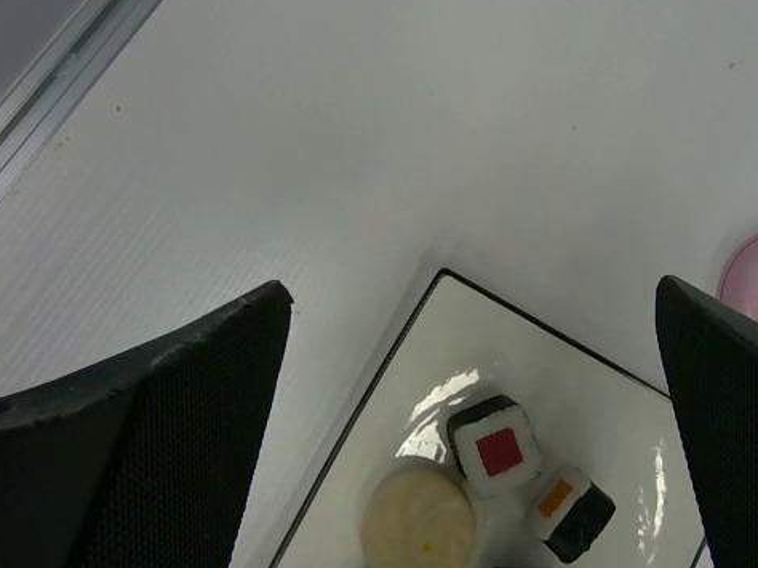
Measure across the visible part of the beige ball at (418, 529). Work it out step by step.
Actual size ≈ 5.7 cm
Edge pixels: (365, 516), (474, 543)
Apparent size = √((474 - 365)² + (543 - 516)²) = 112 px
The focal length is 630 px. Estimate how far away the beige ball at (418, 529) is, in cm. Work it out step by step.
Depth = focal length × actual size / apparent size = 630 × 5.7 / 112 = 32.1 cm
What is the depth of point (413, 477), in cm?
32.3
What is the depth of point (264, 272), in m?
0.348
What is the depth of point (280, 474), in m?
0.333
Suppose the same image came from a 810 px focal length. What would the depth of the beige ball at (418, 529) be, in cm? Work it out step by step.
Depth = focal length × actual size / apparent size = 810 × 5.7 / 112 = 41.2 cm
